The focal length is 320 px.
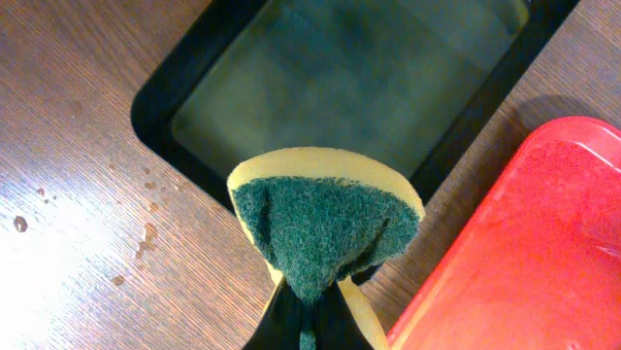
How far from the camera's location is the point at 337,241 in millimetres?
76

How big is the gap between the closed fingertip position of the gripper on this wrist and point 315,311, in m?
0.027

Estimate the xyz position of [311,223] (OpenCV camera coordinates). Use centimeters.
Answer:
(0.0, 1.1, 7.5)

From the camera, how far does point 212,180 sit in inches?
9.37

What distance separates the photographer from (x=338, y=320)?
0.065 m

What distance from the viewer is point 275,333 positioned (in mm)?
60

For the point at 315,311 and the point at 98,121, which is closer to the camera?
the point at 315,311

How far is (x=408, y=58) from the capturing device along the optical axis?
0.804 ft

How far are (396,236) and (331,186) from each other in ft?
0.079

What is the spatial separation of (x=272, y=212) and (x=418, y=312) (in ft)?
0.665

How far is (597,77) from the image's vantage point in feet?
0.809

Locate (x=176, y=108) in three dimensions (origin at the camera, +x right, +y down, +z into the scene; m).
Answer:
(-0.102, -0.050, 0.236)

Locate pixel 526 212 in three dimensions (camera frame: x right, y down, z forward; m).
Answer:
(0.164, 0.028, 0.238)

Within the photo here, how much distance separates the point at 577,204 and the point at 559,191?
1.7 centimetres

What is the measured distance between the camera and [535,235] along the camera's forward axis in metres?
0.238

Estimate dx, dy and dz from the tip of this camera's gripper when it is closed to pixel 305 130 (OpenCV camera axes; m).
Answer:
(-0.004, -0.068, 0.146)

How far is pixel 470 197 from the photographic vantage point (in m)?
0.240

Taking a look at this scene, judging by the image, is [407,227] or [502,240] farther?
[502,240]

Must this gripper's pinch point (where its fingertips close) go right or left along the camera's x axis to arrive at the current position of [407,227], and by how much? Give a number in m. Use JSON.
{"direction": "right", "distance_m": 0.026}

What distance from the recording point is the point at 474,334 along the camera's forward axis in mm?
234

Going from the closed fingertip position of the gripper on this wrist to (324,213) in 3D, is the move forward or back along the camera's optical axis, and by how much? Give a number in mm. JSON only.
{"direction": "back", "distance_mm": 21}

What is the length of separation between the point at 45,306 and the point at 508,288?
1.141 feet

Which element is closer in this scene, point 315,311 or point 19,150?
point 315,311

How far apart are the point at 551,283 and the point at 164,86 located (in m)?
0.317

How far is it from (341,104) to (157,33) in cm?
15.4
